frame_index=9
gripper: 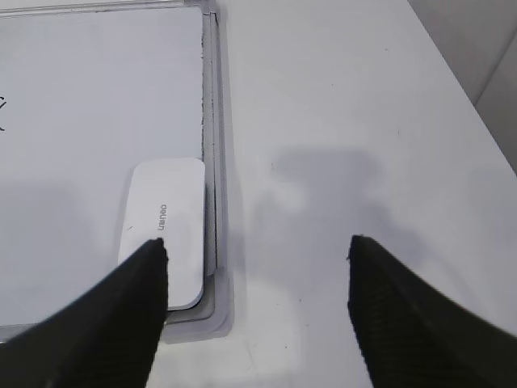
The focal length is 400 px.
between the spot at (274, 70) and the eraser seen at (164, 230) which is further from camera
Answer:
The spot at (274, 70)
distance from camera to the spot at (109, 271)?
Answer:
About 30.8 centimetres
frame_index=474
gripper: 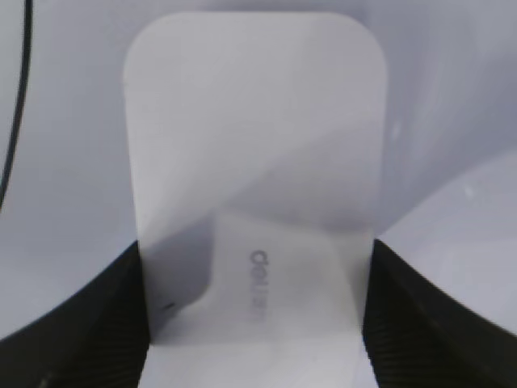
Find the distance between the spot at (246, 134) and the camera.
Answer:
About 9.4 centimetres
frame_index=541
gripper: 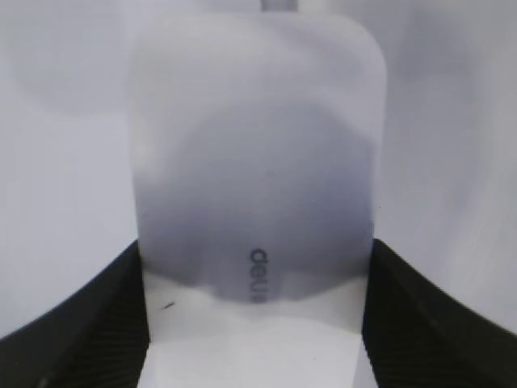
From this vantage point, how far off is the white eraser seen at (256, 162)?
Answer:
About 9.5 centimetres
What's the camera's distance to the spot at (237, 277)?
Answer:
About 10.4 centimetres
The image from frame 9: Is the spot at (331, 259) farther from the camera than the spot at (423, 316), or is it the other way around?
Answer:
The spot at (331, 259)
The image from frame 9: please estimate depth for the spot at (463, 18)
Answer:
About 49.7 centimetres
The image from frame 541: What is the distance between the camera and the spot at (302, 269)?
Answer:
About 10.5 centimetres
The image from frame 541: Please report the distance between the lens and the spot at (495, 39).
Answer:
About 31.8 centimetres
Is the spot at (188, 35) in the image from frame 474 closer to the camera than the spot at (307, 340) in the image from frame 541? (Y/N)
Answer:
Y
